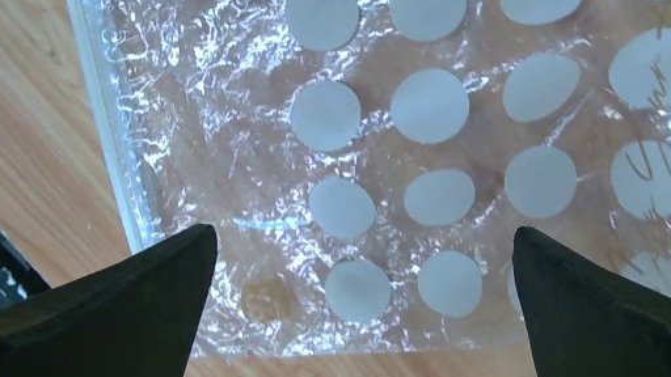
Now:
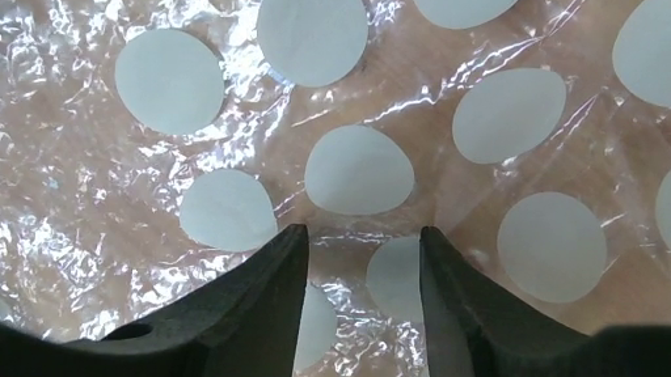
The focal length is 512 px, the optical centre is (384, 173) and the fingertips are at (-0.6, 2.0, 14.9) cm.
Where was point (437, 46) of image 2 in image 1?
[506, 33]
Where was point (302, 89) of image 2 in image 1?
[407, 40]
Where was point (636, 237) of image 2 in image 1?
[596, 184]
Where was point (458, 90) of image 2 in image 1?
[512, 66]
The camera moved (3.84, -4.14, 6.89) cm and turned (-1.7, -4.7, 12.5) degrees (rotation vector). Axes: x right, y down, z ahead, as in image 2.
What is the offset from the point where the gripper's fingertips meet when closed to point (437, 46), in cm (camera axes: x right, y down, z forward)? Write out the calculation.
Match in image 1: (506, 33)
Lens distortion: small
Without the rotation = (506, 33) rotated by (1.7, 4.7, -12.5) degrees = (516, -15)
Disparity in x = 516 − 437 = 79 px
Pixels from centre = 516 − 384 = 132 px
Depth = (focal length × move right − pixels from centre × move ahead) / disparity = (512 × 3.84 − 132 × 6.89) / 79 = (1966.08 − 909.48) / 79 = 1056.6 / 79 = 13.4 cm
Right of the camera = (x − centre x) × depth / focal length = (437 − 384) × 13.4 / 512 = 1.4 cm
Down from the camera = (y − centre y) × depth / focal length = (46 − 173) × 13.4 / 512 = -3.3 cm
From the fingertips = (right, down, depth) − fingertips = (1.4, -3.3, 13.4) − (-0.6, 2.0, 14.9) = (2.0, -5.3, -1.5) cm
Between the fingers? no
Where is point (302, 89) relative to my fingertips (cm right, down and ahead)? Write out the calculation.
Match in image 1: (407, 40)
Lens distortion: small
Without the rotation = (407, 40) rotated by (1.7, 4.7, -12.5) degrees = (418, 17)
Disparity in x = 418 − 302 = 116 px
Pixels from centre = 418 − 384 = 34 px
Depth = (focal length × move right − pixels from centre × move ahead) / disparity = (512 × 3.84 − 34 × 6.89) / 116 = (1966.08 − 234.26) / 116 = 1731.82 / 116 = 14.9 cm
Right of the camera = (x − centre x) × depth / focal length = (302 − 384) × 14.9 / 512 = -2.4 cm
Down from the camera = (y − centre y) × depth / focal length = (89 − 173) × 14.9 / 512 = -2.4 cm
From the fingertips = (right, down, depth) − fingertips = (-2.4, -2.4, 14.9) − (-0.6, 2.0, 14.9) = (-1.8, -4.4, 0.0) cm
Between the fingers? no
